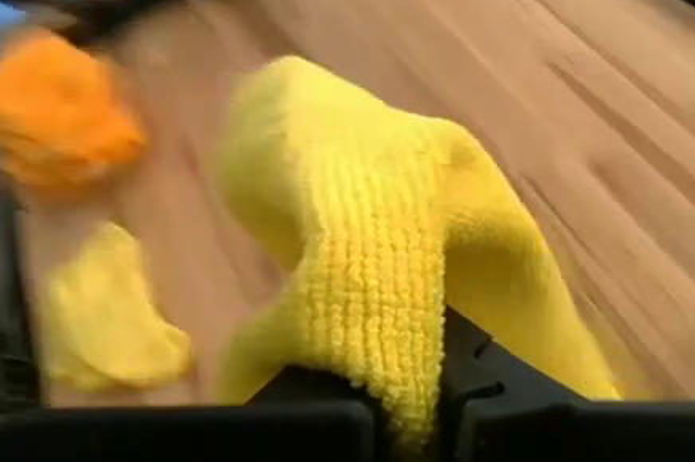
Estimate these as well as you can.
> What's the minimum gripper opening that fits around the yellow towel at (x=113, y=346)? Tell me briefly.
It's about 11.9 centimetres across.
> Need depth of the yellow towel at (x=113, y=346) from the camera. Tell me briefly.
That's 47.1 centimetres.
